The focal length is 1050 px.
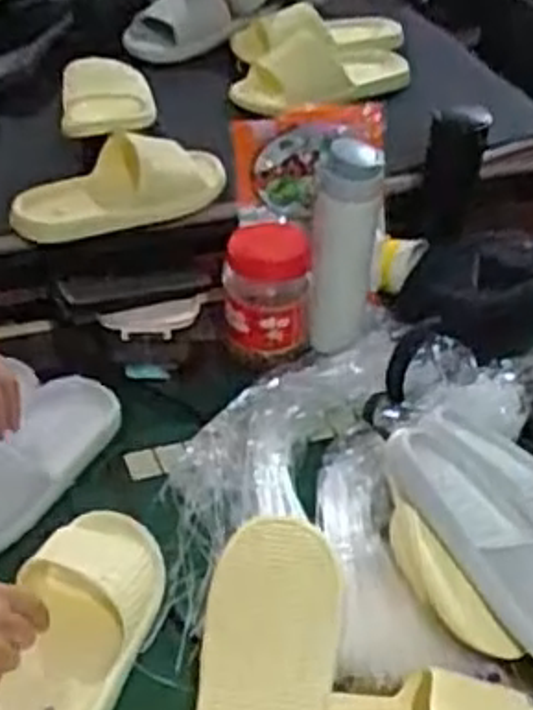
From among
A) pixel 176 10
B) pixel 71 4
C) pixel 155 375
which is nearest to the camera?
pixel 155 375

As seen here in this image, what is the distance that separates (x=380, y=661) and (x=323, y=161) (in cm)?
47.9

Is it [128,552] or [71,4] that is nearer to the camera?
[128,552]

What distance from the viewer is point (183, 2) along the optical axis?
4.861 ft

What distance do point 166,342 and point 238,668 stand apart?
17.10 inches

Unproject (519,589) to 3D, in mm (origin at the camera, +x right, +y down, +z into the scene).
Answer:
(192, 177, 791)

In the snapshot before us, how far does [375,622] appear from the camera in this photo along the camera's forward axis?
2.669ft

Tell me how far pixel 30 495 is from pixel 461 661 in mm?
387

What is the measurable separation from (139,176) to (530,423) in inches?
18.73

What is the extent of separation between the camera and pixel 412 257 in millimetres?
1216

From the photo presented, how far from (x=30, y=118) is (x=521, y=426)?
24.43 inches

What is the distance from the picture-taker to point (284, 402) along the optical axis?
1.006 m

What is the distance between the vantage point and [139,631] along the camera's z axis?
0.787m

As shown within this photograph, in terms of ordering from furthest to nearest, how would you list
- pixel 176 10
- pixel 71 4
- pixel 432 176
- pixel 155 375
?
pixel 176 10 → pixel 71 4 → pixel 432 176 → pixel 155 375

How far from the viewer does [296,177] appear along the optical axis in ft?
3.864

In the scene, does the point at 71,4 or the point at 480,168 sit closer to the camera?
the point at 480,168

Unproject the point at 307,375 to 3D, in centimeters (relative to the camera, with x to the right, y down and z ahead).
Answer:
(4.0, 2.1, 105.5)

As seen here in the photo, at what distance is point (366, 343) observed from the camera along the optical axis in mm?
1081

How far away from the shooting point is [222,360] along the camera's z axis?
1.126 meters

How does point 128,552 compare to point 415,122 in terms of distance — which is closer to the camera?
point 128,552

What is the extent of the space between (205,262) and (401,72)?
1.429 ft

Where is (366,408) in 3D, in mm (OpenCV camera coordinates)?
(96, 52, 1023)

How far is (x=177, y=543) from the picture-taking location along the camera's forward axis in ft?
3.002
